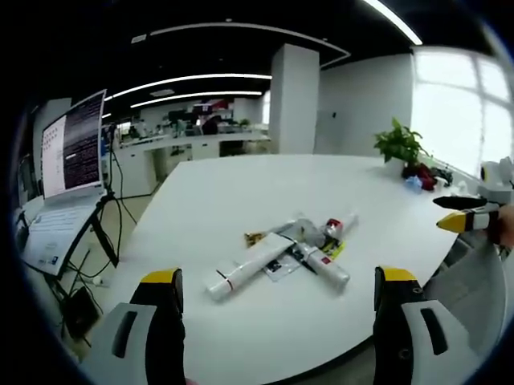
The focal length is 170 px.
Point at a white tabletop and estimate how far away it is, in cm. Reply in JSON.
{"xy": [241, 192], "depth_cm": 58.7}
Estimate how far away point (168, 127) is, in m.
3.97
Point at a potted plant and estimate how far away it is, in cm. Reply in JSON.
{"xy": [400, 148], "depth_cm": 76.2}
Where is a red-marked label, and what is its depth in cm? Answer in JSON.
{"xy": [325, 269], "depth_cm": 25.8}
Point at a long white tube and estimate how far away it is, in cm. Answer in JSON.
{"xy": [249, 263], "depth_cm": 26.6}
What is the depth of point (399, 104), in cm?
167.2
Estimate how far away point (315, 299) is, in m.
0.23
